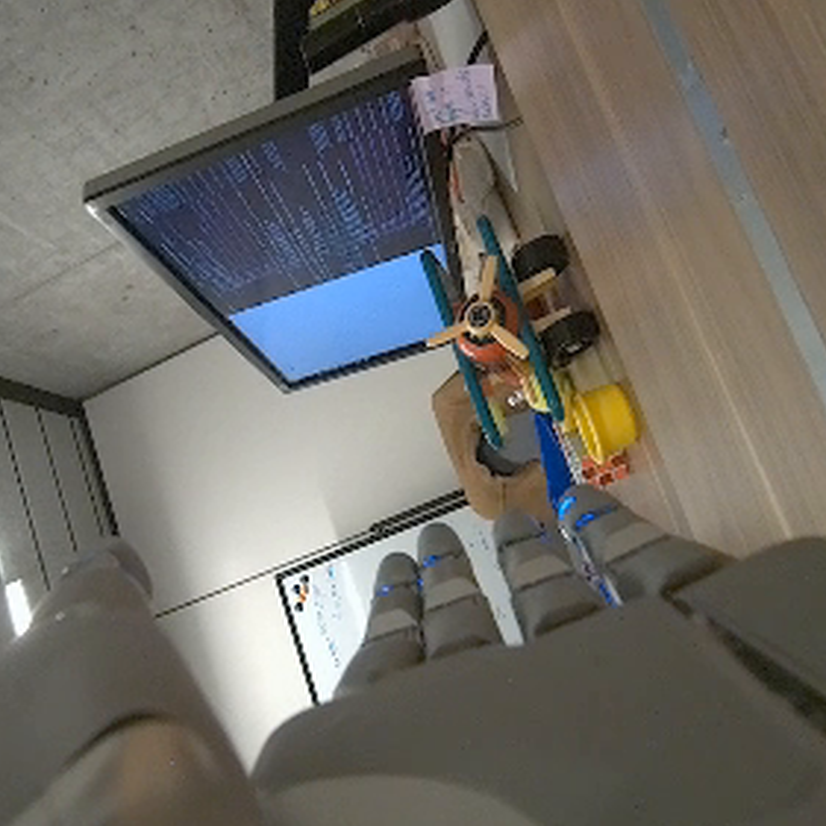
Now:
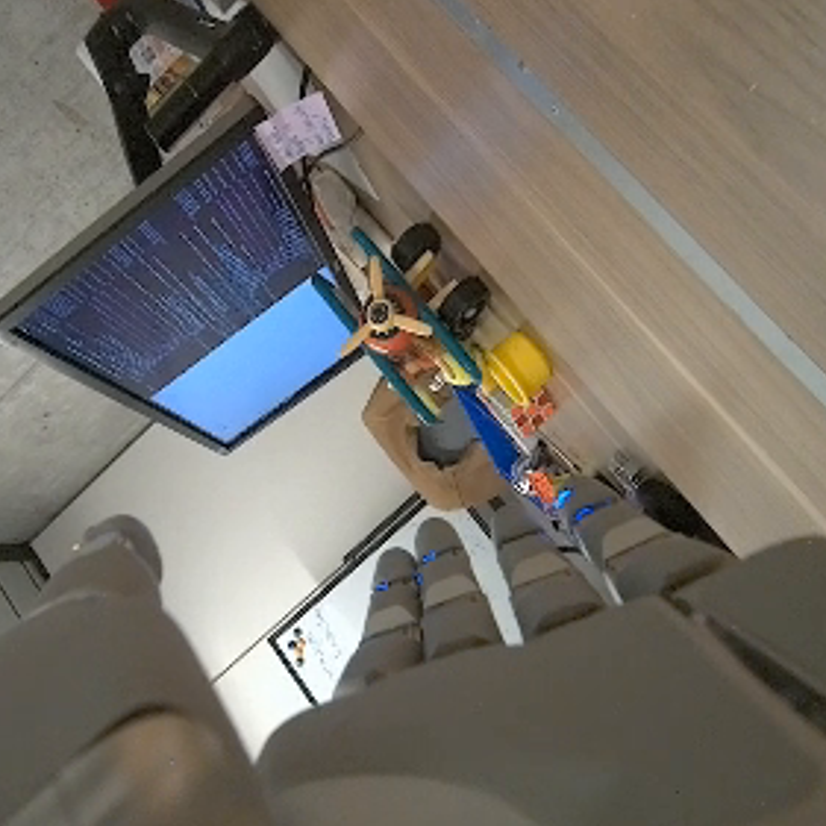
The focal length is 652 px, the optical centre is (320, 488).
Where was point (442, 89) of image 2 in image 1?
[623, 120]
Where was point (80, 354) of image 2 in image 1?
[171, 253]
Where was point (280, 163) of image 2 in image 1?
[427, 125]
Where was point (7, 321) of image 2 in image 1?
[107, 198]
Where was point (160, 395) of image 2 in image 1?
[238, 316]
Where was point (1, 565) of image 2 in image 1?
[50, 415]
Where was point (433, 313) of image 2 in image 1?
[535, 333]
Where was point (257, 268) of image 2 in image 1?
[370, 224]
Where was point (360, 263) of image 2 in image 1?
[477, 250]
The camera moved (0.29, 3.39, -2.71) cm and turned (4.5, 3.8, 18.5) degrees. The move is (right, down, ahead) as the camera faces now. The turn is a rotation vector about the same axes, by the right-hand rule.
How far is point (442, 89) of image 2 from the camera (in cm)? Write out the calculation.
Same point in image 1: (623, 120)
Lens distortion: small, but non-square pixels can throw off triangulation
Estimated depth ≈ 41.2 cm
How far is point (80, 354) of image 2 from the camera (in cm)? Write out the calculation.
Same point in image 1: (171, 253)
Lens distortion: small, but non-square pixels can throw off triangulation
Estimated depth ≈ 82.8 cm
